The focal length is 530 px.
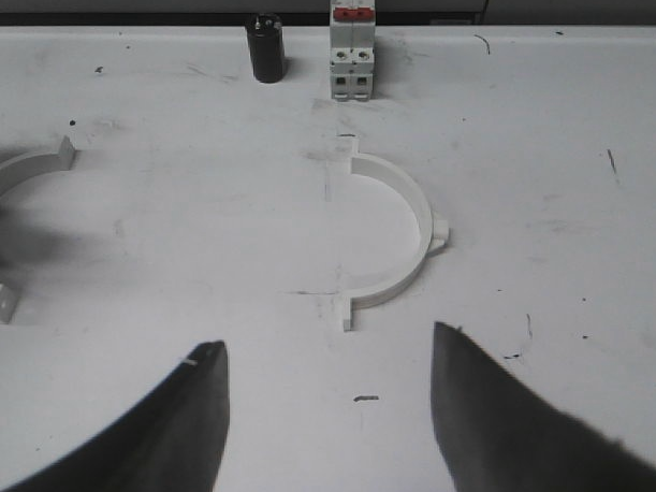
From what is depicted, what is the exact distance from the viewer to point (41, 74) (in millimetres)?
478

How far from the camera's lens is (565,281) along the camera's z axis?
36.8cm

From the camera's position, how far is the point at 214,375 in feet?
0.332

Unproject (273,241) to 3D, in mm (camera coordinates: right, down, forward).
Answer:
(-40, -4, 390)

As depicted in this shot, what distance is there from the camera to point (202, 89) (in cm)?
46.4

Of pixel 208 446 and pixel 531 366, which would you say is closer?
pixel 208 446

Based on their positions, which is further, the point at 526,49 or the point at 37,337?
the point at 526,49

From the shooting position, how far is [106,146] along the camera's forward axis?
17.15 inches

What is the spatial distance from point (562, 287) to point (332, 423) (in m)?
0.181

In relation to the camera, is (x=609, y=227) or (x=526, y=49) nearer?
(x=609, y=227)

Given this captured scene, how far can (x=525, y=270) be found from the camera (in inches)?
14.70

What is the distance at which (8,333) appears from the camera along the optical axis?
358 millimetres

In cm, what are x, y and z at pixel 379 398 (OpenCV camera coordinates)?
(3.2, 9.4, 33.3)

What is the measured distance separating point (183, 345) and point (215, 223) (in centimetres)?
9.5

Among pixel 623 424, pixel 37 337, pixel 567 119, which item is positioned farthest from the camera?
pixel 567 119

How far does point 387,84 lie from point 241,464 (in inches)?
12.78

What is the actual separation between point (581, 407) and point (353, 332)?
14.5cm

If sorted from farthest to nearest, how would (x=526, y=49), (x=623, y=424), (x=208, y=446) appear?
(x=526, y=49) → (x=623, y=424) → (x=208, y=446)

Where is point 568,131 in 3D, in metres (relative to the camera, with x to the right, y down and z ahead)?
(0.196, -0.093, 0.433)

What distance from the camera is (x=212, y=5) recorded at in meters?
0.501

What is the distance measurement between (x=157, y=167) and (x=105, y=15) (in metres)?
0.200

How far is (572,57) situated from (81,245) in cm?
44.2

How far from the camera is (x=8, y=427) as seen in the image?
32.8 centimetres
